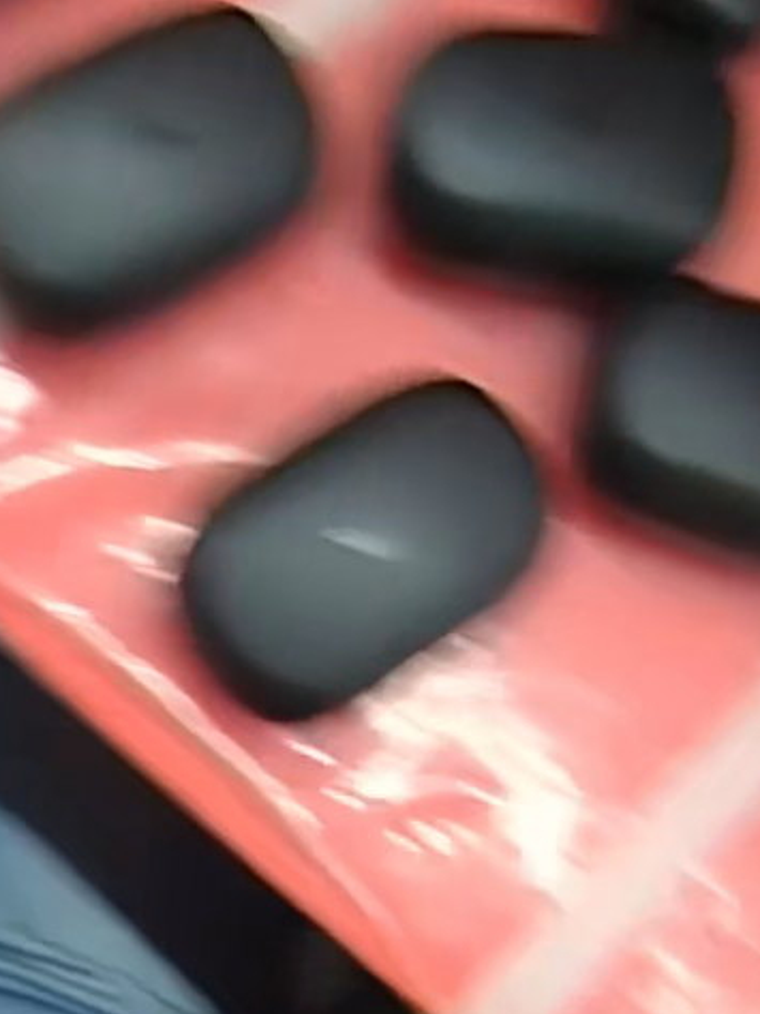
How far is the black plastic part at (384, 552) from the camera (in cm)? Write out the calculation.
Edges: (201, 656), (524, 441)
True size ≈ 8.7 cm
Apparent size = √((524 - 201)² + (656 - 441)²) = 388 px
Focal length ≈ 1300 px
Depth = focal length × true size / apparent size = 1300 × 8.7 / 388 = 29.1 cm
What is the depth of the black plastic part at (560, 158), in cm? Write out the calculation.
Edges: (389, 158), (731, 158)
True size ≈ 7.9 cm
Apparent size = 731 - 389 = 342 px
Depth = focal length × true size / apparent size = 1300 × 7.9 / 342 = 30.0 cm
